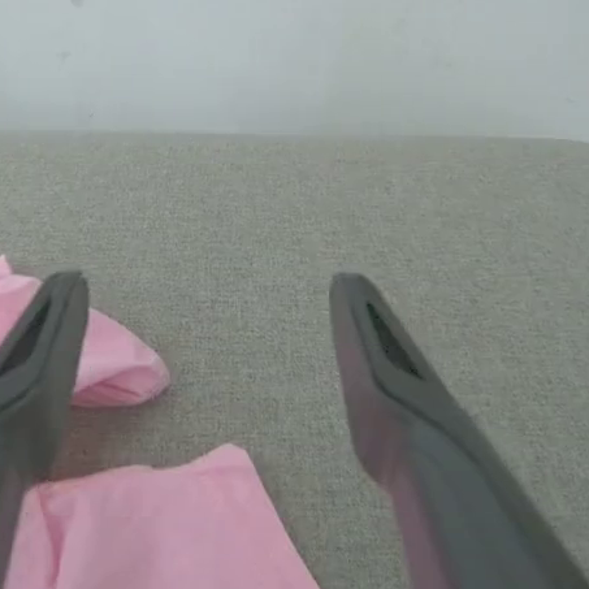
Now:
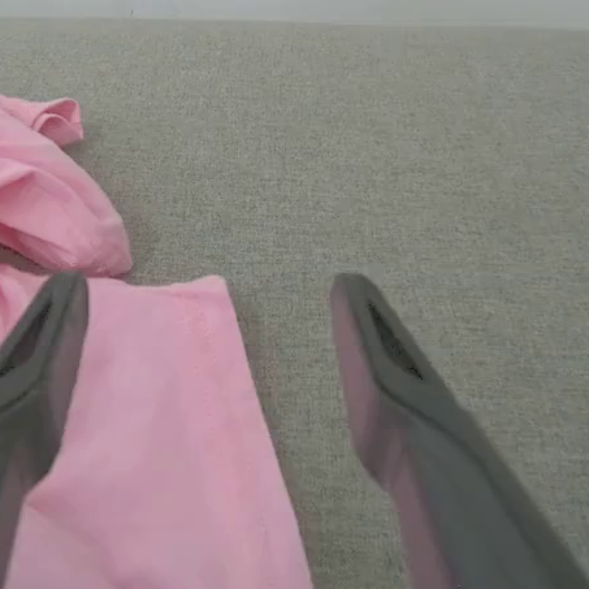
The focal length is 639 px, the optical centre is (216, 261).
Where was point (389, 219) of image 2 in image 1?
[308, 337]
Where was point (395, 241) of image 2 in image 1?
[313, 358]
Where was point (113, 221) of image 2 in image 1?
hidden
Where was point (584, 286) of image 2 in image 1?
[477, 397]
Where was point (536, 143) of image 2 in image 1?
[442, 258]
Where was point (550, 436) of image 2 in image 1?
hidden
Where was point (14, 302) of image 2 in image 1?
out of view
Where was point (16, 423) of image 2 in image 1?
on the gripper
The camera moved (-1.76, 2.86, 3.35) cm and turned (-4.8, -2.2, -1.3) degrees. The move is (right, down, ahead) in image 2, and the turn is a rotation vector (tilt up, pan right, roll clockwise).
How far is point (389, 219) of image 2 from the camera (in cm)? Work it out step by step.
Match in image 1: (308, 337)
Lens distortion: small
Without the rotation = (308, 337) rotated by (4.8, 2.2, 1.3) degrees = (331, 286)
Parallax in y = 286 − 219 = 67 px
Pixels from centre = 286 − 261 = 25 px
Depth = (focal length × move down − pixels from centre × move ahead) ÷ parallax = (639 × 2.86 − 25 × 3.35) ÷ 67 = (1827.54 − 83.75) ÷ 67 = 1743.79 ÷ 67 = 26.0 cm
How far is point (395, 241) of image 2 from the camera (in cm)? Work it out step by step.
Match in image 1: (313, 358)
Lens distortion: small
Without the rotation = (313, 358) rotated by (4.8, 2.2, 1.3) degrees = (336, 307)
Parallax in y = 307 − 241 = 66 px
Pixels from centre = 307 − 261 = 46 px
Depth = (focal length × move down − pixels from centre × move ahead) ÷ parallax = (639 × 2.86 − 46 × 3.35) ÷ 66 = (1827.54 − 154.1) ÷ 66 = 1673.44 ÷ 66 = 25.4 cm
